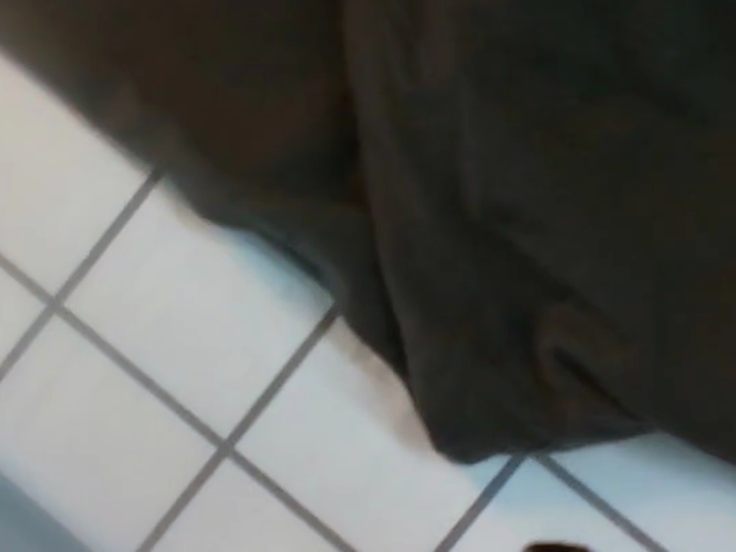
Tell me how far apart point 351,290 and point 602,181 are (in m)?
0.05

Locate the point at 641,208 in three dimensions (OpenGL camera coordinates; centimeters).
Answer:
(5.3, 1.3, -24.0)

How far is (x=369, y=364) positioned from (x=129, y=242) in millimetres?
58

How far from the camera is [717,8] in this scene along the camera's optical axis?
252 millimetres

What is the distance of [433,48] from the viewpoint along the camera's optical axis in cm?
24.3

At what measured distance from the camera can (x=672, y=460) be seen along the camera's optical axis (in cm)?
25.1

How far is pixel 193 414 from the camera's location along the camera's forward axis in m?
0.26

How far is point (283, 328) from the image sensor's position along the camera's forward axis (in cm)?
26.0

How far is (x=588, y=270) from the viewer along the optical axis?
0.23 metres

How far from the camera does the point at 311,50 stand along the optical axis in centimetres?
26.0

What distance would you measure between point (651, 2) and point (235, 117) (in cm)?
8.7

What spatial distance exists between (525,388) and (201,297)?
0.236ft

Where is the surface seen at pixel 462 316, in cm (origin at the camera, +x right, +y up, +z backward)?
(1.9, -0.8, -24.1)

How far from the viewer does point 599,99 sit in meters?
0.24

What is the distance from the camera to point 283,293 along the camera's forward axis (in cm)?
26.1

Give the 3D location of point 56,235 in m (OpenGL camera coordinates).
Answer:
(-0.068, 0.009, -0.265)

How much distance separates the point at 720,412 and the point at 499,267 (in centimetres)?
4.9
